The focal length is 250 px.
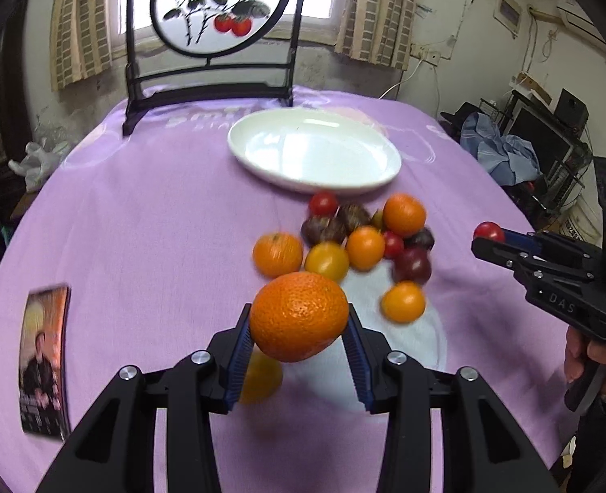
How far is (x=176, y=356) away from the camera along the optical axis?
15.8 centimetres

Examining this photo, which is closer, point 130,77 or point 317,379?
point 317,379

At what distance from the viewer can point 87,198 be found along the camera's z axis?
241 mm

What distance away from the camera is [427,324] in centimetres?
20.5

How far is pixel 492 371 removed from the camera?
17.2cm

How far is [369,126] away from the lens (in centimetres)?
45.4

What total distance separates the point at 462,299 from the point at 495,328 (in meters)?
0.06

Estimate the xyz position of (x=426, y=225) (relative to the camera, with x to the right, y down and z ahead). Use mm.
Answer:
(163, -28, 299)

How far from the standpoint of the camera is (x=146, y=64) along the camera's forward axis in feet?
2.33

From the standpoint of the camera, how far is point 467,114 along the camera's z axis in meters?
0.91

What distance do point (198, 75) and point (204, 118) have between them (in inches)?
28.52

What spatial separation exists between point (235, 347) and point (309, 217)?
204mm

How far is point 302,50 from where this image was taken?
84.9cm

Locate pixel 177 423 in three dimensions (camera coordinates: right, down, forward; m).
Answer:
(-0.031, 0.044, 0.044)

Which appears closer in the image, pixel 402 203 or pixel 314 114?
pixel 402 203

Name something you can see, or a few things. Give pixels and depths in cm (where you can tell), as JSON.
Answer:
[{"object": "yellow fruit", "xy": [261, 378], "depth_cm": 13.4}, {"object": "large orange mandarin", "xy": [298, 316], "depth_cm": 9.0}, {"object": "empty white oval plate", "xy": [314, 151], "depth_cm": 36.3}, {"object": "phone", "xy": [45, 360]}]

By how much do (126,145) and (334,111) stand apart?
425 millimetres

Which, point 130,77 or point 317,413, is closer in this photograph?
point 317,413
